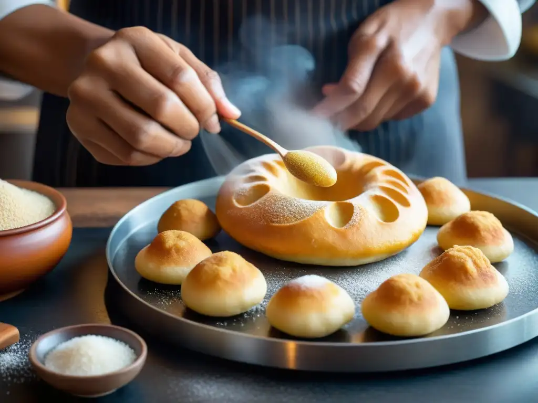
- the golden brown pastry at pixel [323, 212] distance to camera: 31.4 in.
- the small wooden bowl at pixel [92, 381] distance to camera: 24.5 in.
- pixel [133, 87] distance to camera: 32.5 in.
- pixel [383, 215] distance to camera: 32.6 in.
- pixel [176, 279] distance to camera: 29.8 in.
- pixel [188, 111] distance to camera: 32.9 in.
